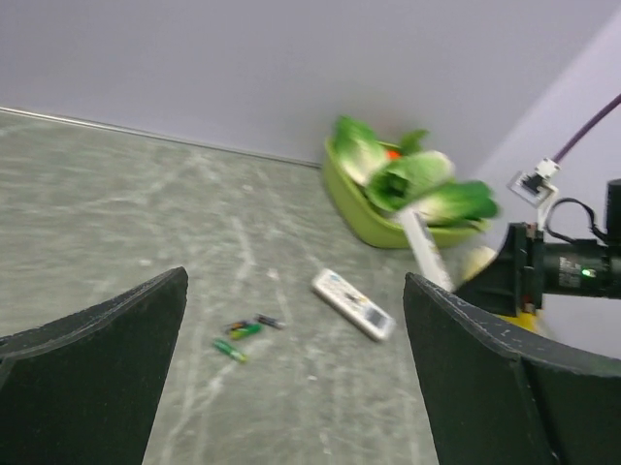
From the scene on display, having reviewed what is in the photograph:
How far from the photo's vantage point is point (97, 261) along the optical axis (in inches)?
18.10

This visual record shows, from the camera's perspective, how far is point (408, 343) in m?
0.586

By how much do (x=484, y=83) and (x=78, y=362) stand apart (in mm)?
920

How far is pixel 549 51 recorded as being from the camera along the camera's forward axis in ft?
2.603

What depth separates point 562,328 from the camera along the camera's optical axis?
31.37 inches

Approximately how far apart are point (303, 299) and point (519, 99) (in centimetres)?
71.8

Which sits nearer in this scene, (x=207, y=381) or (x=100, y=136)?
(x=207, y=381)

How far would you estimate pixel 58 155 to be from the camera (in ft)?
1.803

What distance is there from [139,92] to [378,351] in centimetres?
56.3

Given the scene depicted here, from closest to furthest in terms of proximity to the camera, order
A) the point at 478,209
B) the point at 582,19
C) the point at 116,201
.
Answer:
the point at 116,201 → the point at 478,209 → the point at 582,19

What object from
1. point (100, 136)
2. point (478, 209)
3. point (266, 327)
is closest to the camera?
point (266, 327)

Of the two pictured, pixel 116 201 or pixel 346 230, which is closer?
pixel 116 201

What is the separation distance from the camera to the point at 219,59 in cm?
62.3

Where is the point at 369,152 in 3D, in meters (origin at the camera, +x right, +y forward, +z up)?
(0.110, 0.699, 0.152)

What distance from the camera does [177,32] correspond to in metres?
0.574

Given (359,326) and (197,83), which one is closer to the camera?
(359,326)

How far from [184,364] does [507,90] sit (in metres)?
0.861

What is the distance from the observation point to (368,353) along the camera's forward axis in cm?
53.9

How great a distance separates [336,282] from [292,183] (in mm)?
259

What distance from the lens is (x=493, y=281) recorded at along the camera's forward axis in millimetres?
415

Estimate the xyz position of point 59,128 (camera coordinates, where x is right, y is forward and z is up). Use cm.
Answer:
(-39.0, 58.7, 16.7)

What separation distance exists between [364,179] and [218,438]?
0.469 metres

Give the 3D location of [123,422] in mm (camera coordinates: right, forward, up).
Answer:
(-50, 102, -51)
